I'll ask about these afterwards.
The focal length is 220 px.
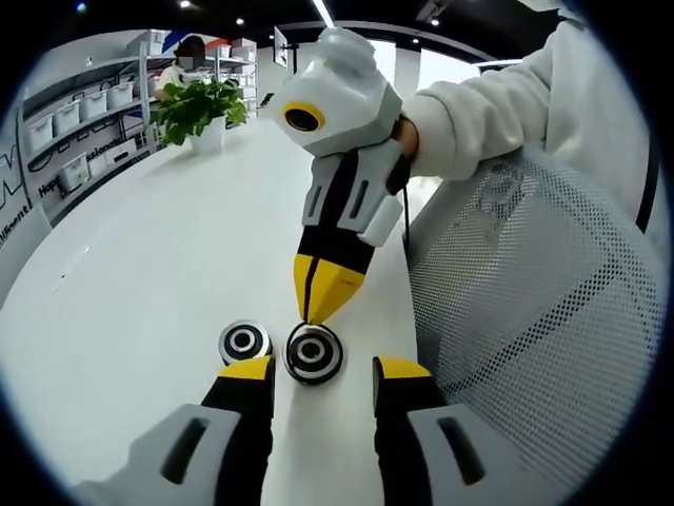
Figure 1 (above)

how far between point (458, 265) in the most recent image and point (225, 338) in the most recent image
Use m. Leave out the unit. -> 0.24
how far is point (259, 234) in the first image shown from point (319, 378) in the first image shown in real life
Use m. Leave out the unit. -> 0.21
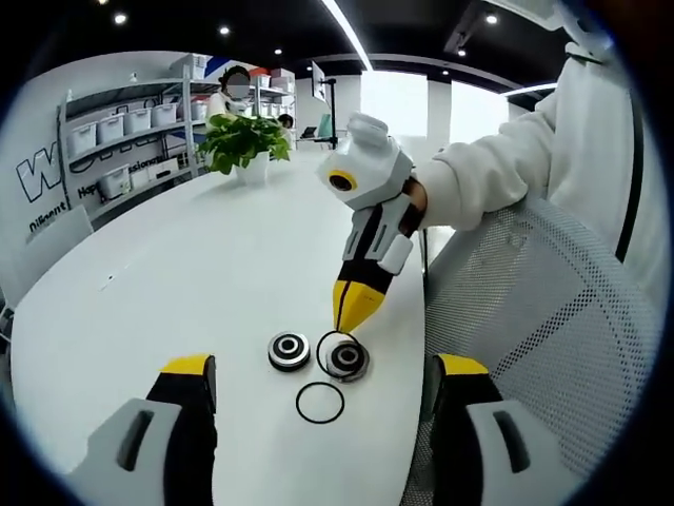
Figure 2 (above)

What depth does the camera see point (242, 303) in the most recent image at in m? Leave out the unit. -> 0.28
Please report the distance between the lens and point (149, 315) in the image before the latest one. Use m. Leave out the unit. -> 0.17
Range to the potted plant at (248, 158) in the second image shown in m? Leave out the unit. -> 0.72
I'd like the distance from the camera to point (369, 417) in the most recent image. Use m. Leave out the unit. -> 0.16
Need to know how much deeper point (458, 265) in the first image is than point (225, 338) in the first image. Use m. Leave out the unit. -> 0.07
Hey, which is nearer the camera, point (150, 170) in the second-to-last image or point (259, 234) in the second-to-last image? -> point (259, 234) in the second-to-last image
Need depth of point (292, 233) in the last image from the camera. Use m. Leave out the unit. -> 0.45
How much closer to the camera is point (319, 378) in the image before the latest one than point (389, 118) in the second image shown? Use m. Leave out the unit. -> 4.33
